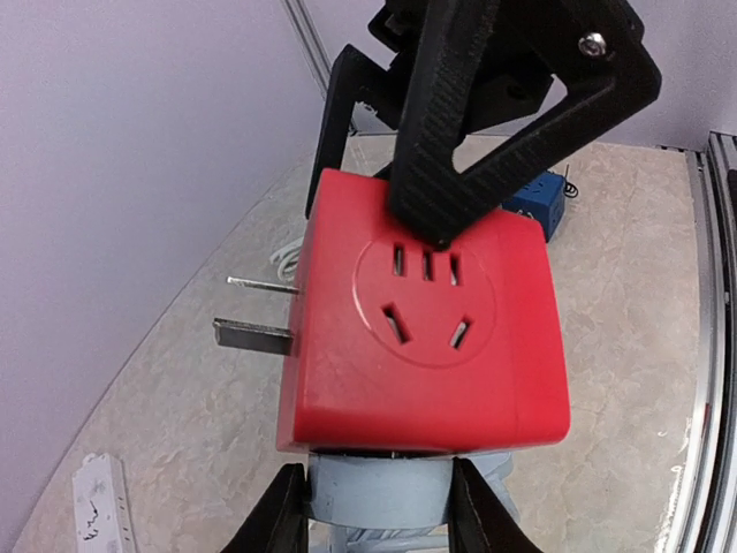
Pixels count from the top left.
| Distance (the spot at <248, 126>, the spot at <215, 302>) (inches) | 13 |
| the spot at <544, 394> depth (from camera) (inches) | 3 |
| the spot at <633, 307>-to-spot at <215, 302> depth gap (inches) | 9 |
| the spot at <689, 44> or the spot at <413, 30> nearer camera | spot at <413, 30> |
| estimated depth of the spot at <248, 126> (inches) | 27 |
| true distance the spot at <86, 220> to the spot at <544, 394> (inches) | 24 |
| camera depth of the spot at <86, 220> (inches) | 19 |
